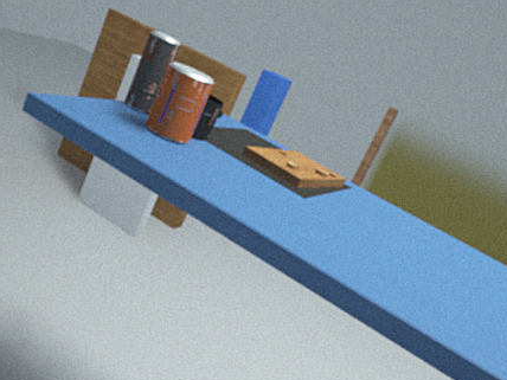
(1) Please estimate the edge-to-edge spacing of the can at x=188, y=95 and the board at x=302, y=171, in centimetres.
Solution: 12
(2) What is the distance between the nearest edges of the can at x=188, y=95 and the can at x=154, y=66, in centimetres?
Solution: 5
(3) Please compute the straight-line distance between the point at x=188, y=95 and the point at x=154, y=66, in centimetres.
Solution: 13
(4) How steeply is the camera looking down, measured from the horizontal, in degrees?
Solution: 15
